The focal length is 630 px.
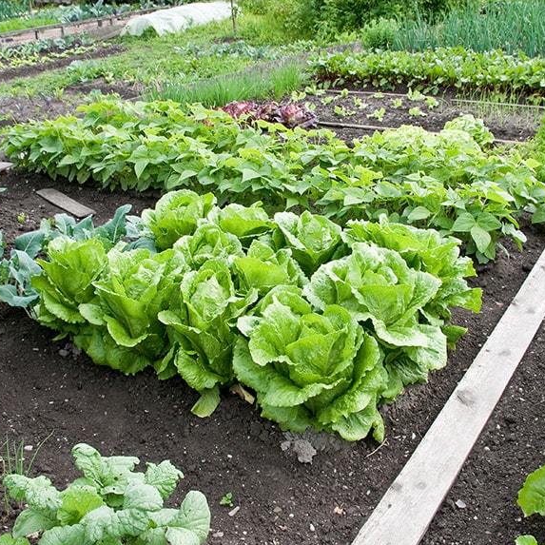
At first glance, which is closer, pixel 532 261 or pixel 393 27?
pixel 532 261

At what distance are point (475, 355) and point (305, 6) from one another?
30.2 feet

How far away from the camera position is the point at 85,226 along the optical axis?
298cm

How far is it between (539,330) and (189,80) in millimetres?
5213

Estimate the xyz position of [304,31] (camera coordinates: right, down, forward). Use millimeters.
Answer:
(541, -4031, 10574)

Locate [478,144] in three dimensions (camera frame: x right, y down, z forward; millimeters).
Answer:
(1494, -929, 4577)

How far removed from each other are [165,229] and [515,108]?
398 cm

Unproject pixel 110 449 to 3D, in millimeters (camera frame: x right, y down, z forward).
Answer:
(-557, 609, 2180)

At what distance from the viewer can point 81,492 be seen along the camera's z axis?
146cm

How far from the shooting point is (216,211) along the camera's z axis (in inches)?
110

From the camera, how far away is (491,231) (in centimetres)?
319

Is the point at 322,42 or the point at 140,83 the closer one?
the point at 140,83

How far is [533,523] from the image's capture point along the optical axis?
6.35ft

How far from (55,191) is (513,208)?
296 centimetres

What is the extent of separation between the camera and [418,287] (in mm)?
2330

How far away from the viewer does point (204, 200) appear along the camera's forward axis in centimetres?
293

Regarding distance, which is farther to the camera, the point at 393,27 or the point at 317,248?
the point at 393,27

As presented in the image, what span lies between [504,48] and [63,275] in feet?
21.5

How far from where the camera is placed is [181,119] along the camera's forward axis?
4399 mm

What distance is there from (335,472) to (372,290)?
0.62 m

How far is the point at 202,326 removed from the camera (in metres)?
2.18

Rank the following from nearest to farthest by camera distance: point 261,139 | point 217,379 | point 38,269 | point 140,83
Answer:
point 217,379
point 38,269
point 261,139
point 140,83

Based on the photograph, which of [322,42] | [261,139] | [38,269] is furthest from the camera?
[322,42]
